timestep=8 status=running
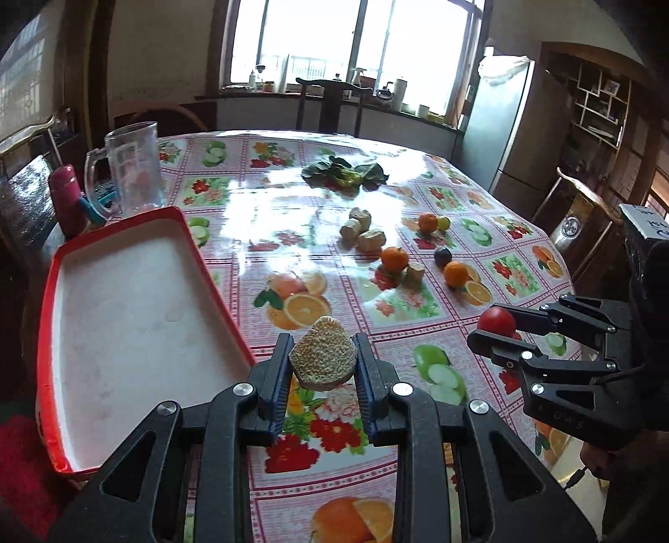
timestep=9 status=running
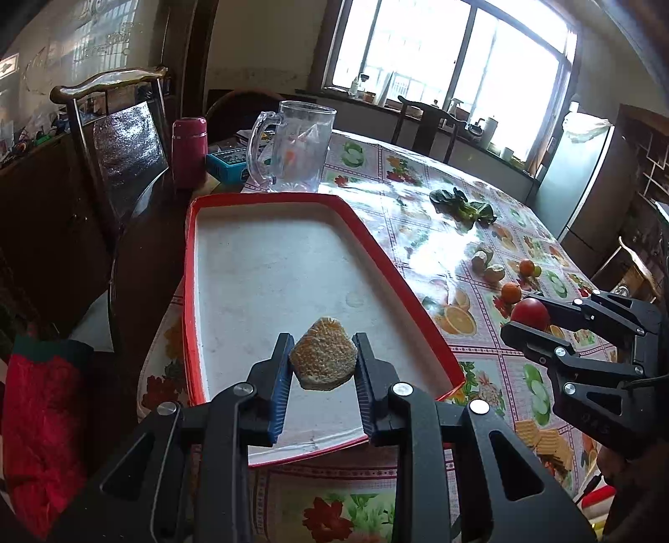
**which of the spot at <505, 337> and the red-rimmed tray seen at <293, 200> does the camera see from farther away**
red-rimmed tray seen at <293, 200>

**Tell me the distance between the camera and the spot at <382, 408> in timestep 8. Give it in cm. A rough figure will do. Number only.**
7

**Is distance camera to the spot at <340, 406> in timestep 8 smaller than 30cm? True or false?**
True.

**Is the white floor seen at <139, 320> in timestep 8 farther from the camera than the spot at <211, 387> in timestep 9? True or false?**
True.

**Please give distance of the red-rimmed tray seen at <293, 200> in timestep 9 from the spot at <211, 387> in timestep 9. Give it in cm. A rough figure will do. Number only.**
26

